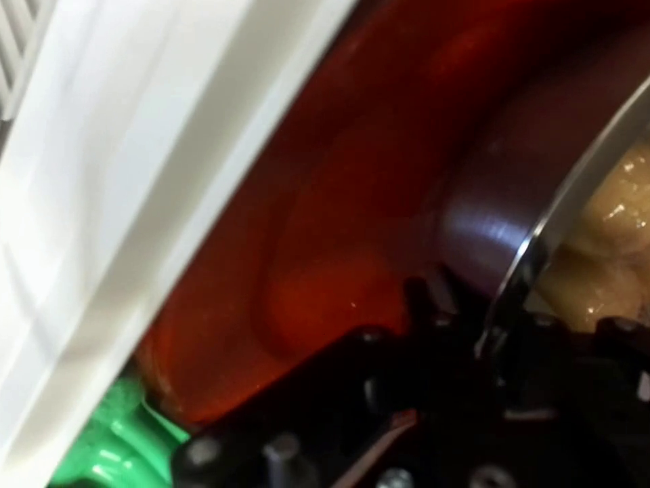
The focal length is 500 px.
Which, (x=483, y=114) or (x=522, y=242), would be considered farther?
(x=483, y=114)

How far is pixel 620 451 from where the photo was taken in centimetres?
7.4

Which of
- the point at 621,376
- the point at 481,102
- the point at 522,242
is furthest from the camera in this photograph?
the point at 481,102

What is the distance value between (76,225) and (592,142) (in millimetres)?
114

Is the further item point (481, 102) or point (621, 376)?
point (481, 102)

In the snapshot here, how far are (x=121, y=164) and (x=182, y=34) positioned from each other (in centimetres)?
2.7

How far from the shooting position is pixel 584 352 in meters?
0.113

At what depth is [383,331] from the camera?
0.393 ft

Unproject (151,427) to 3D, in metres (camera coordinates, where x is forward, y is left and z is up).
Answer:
(0.168, 0.057, -0.061)

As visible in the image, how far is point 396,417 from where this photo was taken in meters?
0.123

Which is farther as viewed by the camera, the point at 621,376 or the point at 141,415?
the point at 141,415

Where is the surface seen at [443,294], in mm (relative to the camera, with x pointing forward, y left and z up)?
(145, -35, -15)

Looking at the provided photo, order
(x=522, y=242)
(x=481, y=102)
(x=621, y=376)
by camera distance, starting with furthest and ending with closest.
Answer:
(x=481, y=102) → (x=522, y=242) → (x=621, y=376)

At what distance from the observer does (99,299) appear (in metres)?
0.103

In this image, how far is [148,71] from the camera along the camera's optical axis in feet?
0.291

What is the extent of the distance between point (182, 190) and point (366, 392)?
61mm

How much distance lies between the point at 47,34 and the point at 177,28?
5.3 centimetres

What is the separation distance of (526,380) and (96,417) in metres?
0.130

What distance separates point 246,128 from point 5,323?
0.091 meters

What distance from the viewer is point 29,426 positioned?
0.125m

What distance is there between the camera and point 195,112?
81 mm

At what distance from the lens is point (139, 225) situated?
93mm

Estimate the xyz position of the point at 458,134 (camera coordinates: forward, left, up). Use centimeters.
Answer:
(15.2, -4.1, 3.4)
